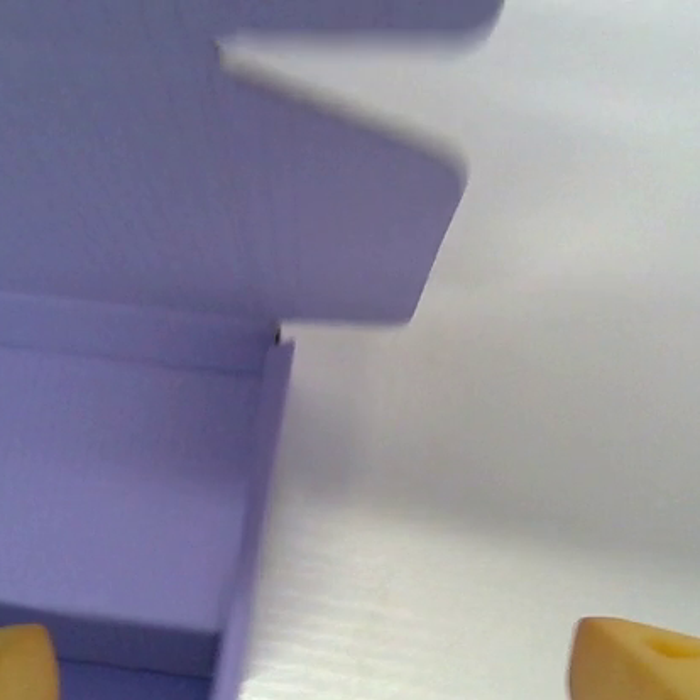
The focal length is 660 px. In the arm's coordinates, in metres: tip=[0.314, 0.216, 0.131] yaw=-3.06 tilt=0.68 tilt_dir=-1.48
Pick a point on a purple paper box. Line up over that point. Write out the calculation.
Purple paper box: at (54, 229)
Where the gripper would land: (314, 601)
Offset right in the image ≈ -0.054 m
Offset up in the image ≈ 0.081 m
Image right, in the arm's axes = (cos(yaw), sin(yaw)) = (cos(-3.06), sin(-3.06)) = (-0.997, -0.082)
Image up, in the arm's axes = (-sin(yaw), cos(yaw)) = (0.082, -0.997)
Move = offset right * image right + offset up * image up = -0.054 * (-0.997, -0.082) + 0.081 * (0.082, -0.997) = (0.060, -0.076) m
Goal = tip + move = (0.314, 0.216) + (0.060, -0.076) = (0.374, 0.140) m
Distance to move = sqrt(0.060^2 + (-0.076)^2) = 0.097 m
Already lined up (within 0.02 m)? 0.097 >= 0.02, so no
